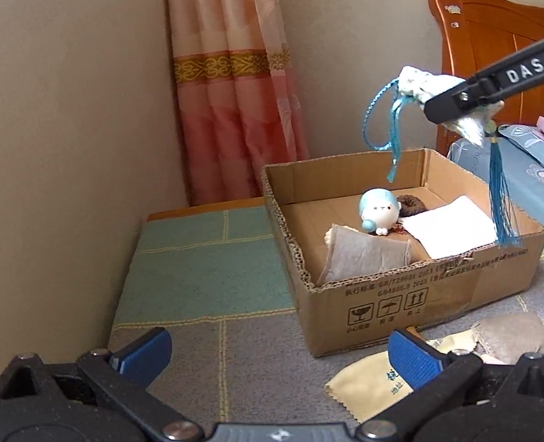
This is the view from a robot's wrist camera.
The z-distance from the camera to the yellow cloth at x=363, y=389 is 20.9 cm.
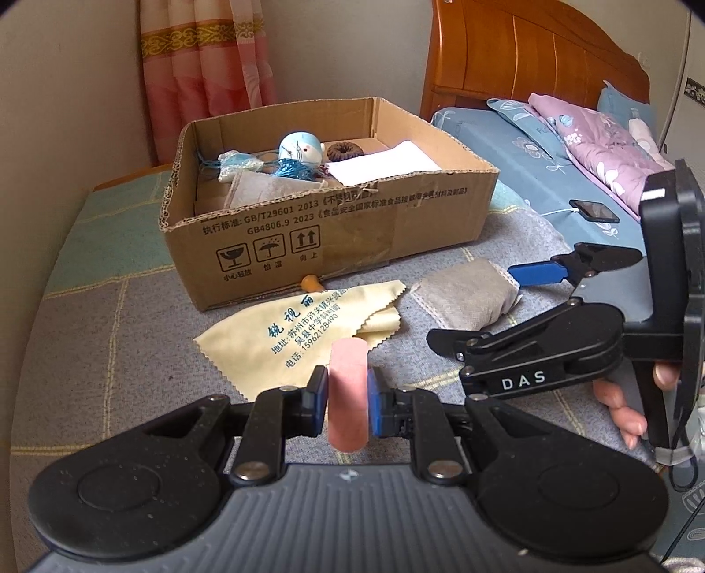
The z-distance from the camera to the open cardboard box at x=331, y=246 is 22.3 cm.
